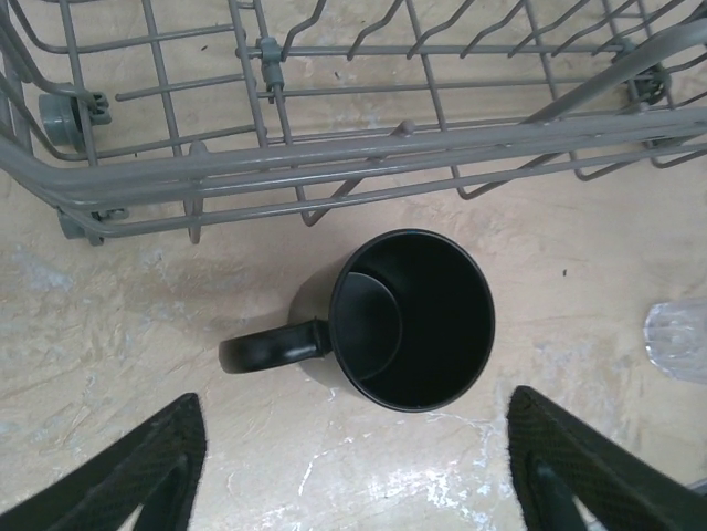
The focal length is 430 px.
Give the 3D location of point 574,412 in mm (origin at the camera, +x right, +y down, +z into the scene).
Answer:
(170, 112, 321)

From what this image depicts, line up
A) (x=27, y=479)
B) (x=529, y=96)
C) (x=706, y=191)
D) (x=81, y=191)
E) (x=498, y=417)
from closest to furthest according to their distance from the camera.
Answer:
(x=81, y=191) < (x=27, y=479) < (x=498, y=417) < (x=529, y=96) < (x=706, y=191)

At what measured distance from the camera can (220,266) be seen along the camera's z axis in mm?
258

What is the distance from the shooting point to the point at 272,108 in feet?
0.942

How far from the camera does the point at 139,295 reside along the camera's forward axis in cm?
24.1

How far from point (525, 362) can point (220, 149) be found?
0.259m

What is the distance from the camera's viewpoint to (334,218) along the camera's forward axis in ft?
0.944

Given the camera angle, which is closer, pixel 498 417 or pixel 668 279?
pixel 498 417

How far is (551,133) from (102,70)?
252 mm

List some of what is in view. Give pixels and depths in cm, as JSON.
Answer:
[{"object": "mug", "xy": [407, 321], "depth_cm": 28.3}]

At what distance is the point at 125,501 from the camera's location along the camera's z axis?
0.066 metres

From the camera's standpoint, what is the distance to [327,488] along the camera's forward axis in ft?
0.835

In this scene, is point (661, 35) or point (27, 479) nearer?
point (661, 35)

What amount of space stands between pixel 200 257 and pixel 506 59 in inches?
11.90

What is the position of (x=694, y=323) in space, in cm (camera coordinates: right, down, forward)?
(29.1, 5.1, 35.8)

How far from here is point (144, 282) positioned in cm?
24.3

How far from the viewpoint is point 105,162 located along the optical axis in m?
0.247

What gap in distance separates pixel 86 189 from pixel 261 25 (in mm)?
197
